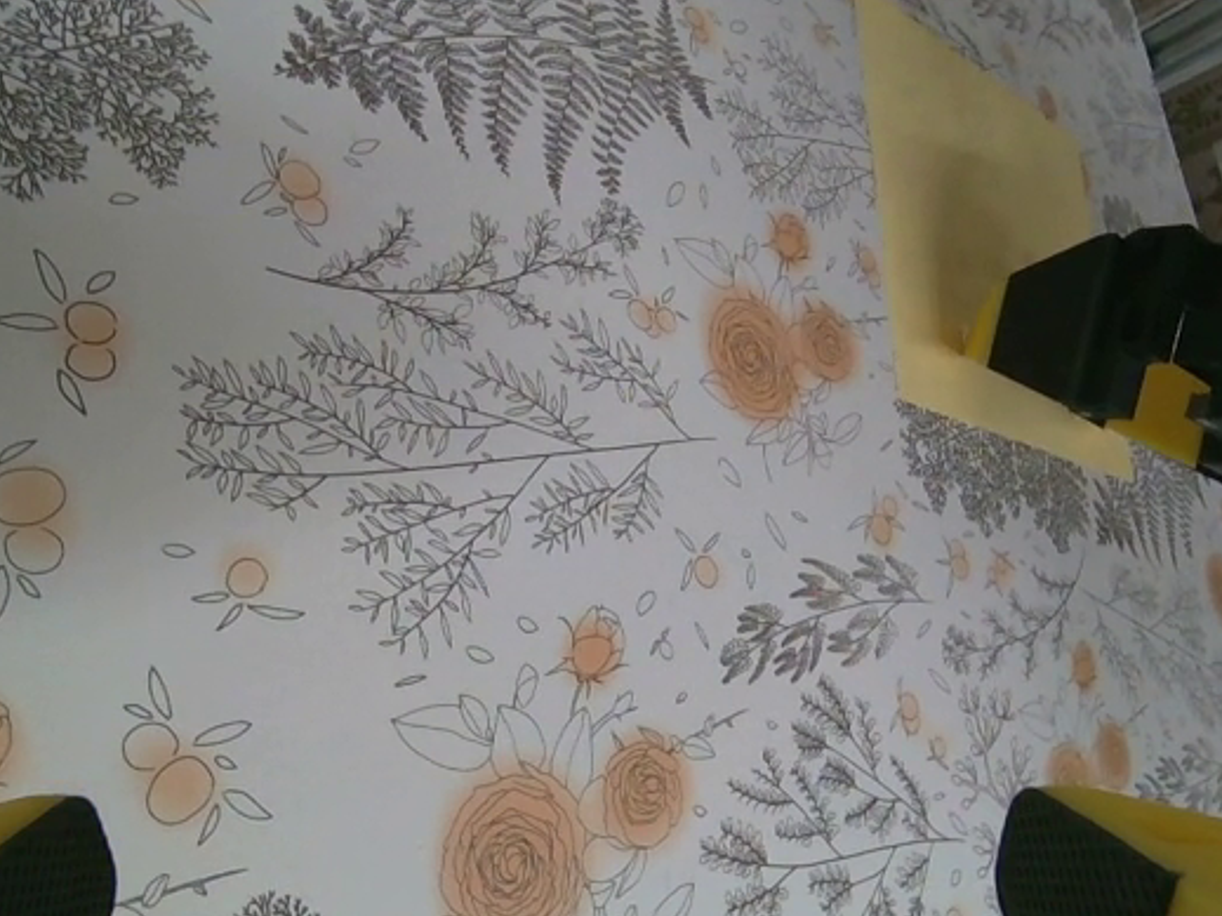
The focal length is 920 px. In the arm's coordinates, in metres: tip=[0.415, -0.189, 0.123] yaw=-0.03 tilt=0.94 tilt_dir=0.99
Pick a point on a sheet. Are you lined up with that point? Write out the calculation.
Sheet: at (961, 168)
Spot straight below the gripper: (230, 815)
Error right in the image ≈ 0.304 m
Error up in the image ≈ 0.271 m
Image right, in the arm's axes = (cos(yaw), sin(yaw)) = (cos(-0.03), sin(-0.03)) = (1.000, -0.030)
Image up, in the arm's axes = (-sin(yaw), cos(yaw)) = (0.030, 1.000)
Move = error right × image right + error up × image up = 0.304 × (1.000, -0.030) + 0.271 × (0.030, 1.000) = (0.312, 0.262) m
Target = tip + move = (0.415, -0.189) + (0.312, 0.262) = (0.727, 0.073) m
Length of the move = √(0.312² + 0.262²) = 0.407 m
Lined up (within 0.02 m)? 0.407 ≥ 0.02, so no
